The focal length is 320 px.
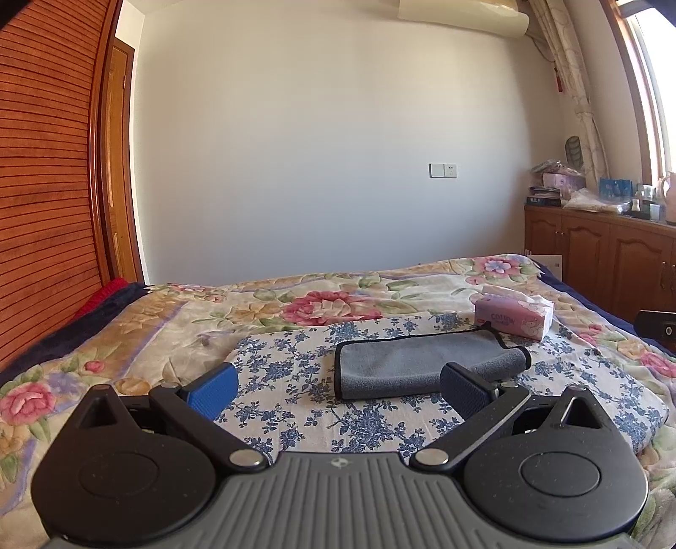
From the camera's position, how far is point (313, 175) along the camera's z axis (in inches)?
67.93

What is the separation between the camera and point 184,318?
2.561 ft

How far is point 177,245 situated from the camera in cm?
180.4

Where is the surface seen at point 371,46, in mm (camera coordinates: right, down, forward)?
(185, -1500, 1479)

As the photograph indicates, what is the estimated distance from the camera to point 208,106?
155.4 centimetres

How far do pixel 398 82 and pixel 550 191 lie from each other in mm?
1139

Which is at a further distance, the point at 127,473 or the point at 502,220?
the point at 502,220

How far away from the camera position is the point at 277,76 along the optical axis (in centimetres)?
152.3

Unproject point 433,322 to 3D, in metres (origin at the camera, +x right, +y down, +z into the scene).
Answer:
(0.201, 0.064, 0.665)

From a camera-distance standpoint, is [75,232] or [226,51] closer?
[75,232]

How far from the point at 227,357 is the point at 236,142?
1.525 meters

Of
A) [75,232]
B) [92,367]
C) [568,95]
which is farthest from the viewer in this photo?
[568,95]

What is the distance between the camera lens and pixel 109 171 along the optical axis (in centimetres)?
138.6

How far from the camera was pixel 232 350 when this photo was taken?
640 millimetres

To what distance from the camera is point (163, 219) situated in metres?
1.750

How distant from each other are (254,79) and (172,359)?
170.7 centimetres

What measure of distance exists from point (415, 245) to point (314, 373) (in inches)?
59.43

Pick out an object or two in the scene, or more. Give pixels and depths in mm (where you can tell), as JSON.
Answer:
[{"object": "bed", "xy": [338, 304], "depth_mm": 883}, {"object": "window", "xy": [653, 97]}, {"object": "slatted wardrobe door", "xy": [47, 178]}]
